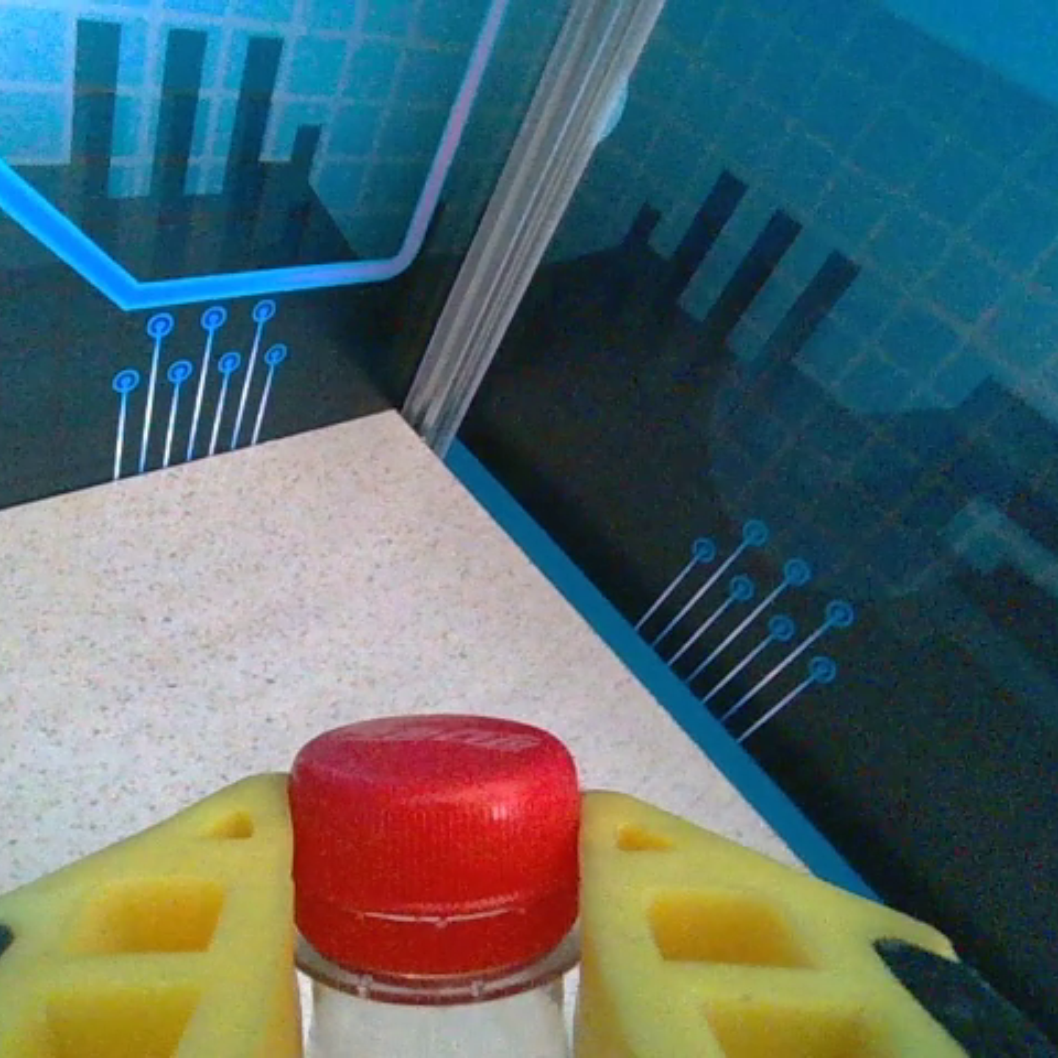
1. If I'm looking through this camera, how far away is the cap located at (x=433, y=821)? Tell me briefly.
Roughly 0.075 meters from the viewpoint.
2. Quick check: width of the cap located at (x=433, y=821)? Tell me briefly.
Looks like 0.026 meters.
